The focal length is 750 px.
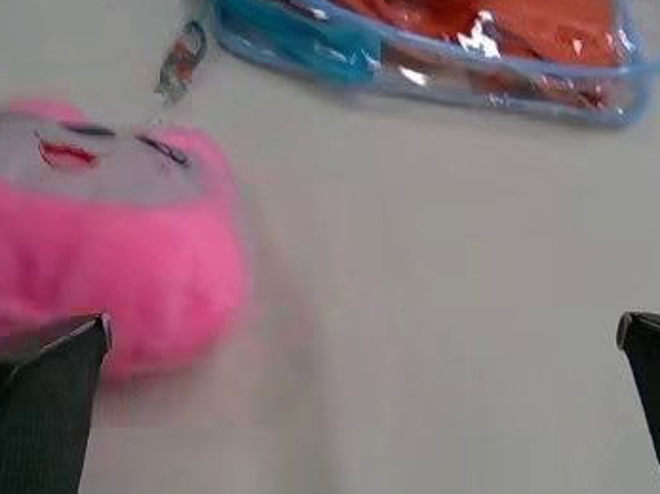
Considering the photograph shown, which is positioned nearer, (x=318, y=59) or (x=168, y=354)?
(x=168, y=354)

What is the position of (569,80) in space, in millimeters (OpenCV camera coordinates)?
(91, -63, 292)

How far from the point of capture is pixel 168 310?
0.16m

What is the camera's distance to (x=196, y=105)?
28.1 cm

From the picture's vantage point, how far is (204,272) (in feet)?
0.54

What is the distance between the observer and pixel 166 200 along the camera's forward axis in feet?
0.54

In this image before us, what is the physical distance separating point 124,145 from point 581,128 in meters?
0.20

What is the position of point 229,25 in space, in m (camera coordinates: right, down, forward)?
(-0.036, -0.080, 0.272)

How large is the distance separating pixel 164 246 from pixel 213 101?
5.38 inches

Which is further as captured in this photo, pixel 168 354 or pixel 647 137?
pixel 647 137

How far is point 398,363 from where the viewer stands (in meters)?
0.22

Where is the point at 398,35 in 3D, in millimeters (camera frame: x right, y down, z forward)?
(23, -73, 264)

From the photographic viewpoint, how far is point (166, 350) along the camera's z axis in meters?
0.16

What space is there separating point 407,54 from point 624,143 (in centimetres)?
10.3

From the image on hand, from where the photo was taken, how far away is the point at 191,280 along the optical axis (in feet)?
0.53

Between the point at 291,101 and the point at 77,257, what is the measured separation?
15.4 cm

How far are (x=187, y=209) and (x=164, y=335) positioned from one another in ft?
0.09

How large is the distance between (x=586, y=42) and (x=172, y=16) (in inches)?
6.37

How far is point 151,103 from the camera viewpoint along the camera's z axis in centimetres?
25.0

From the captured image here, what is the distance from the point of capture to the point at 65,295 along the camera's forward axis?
0.15 meters
